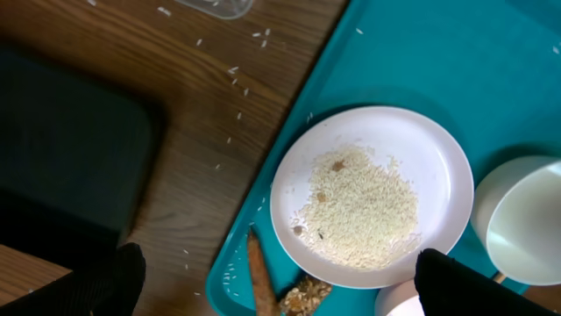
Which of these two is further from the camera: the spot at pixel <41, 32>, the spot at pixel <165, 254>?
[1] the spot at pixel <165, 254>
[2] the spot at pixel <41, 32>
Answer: 1
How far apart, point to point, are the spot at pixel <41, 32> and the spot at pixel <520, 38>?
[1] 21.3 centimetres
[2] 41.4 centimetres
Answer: 2
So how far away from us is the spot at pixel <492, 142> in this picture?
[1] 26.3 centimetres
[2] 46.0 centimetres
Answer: 1
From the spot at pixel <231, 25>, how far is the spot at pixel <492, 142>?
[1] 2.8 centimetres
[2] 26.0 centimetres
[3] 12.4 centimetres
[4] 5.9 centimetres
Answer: 2
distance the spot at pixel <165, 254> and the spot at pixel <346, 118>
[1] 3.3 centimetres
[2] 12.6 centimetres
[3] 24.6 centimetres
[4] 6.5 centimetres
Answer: 3
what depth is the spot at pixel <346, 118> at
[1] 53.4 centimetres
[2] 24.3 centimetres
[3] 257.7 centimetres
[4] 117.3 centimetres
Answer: 2
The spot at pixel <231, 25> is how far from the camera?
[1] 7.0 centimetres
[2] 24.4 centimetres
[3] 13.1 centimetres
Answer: 2
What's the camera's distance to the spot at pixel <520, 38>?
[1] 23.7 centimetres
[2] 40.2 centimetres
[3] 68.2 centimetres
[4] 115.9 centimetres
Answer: 1
